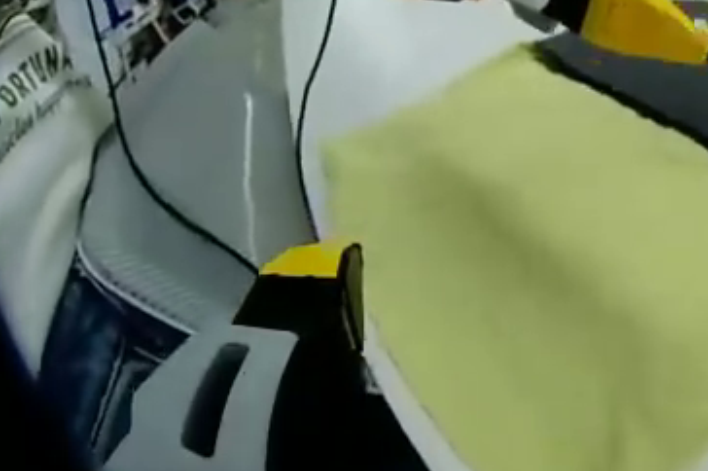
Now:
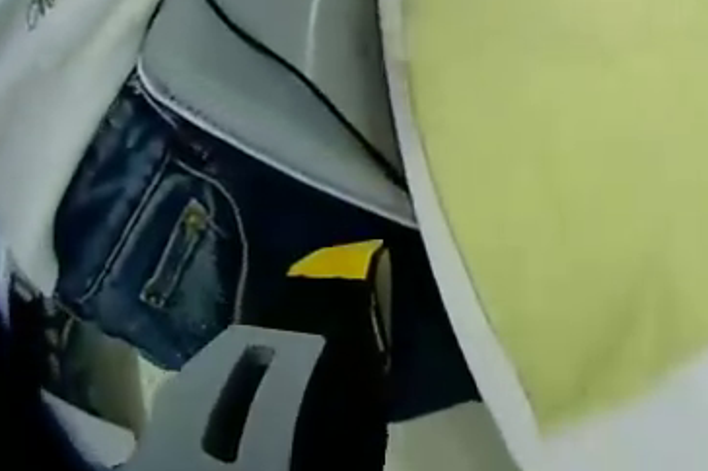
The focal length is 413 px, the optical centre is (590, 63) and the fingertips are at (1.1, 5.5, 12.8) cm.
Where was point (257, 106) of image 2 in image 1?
[201, 292]
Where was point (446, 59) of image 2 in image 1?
[377, 219]
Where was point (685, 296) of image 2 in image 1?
[666, 411]
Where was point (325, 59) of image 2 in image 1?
[263, 232]
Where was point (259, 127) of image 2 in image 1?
[206, 314]
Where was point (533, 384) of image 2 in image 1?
out of view
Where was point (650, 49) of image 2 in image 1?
[571, 180]
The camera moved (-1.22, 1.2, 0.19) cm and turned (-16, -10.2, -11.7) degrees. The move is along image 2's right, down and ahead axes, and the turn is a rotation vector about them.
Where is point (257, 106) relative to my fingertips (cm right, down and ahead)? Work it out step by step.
Same point in image 1: (201, 292)
Lens distortion: too large to triangulate
Depth: about 16.3 cm
Right of the camera: about -17.4 cm
Down from the camera: about 2.2 cm
Offset = (right, down, depth) - fingertips = (-17.4, 2.2, 16.3) - (1.1, 5.5, 12.8) = (-18.5, -3.3, 3.5) cm
Between the fingers? no
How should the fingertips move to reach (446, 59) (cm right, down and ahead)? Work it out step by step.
Same point in image 1: (377, 219)
Lens distortion: too large to triangulate
Depth: about 29.4 cm
Right of the camera: about -10.7 cm
Down from the camera: about -0.3 cm
Offset = (right, down, depth) - fingertips = (-10.7, -0.3, 29.4) - (1.1, 5.5, 12.8) = (-11.8, -5.8, 16.6) cm
Between the fingers? no
